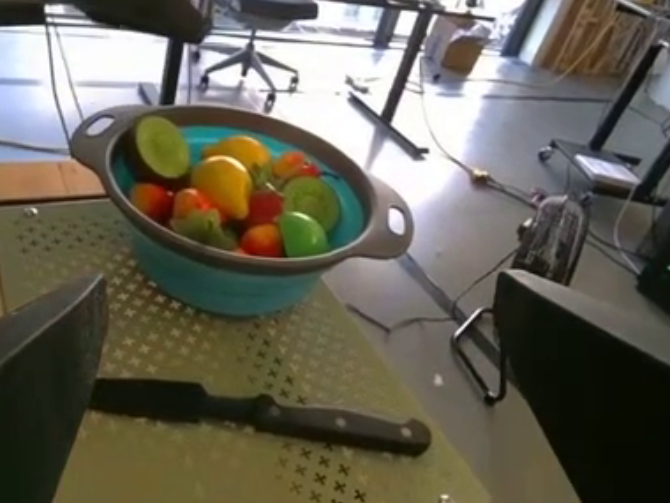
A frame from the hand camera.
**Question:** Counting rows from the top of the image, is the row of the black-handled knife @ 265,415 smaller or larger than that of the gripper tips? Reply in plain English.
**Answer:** The row number is larger for the black-handled knife @ 265,415.

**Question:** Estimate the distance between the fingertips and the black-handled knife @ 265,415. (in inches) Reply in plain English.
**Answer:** 9.4 inches, roughly.

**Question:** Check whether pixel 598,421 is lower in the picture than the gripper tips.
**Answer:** Yes.

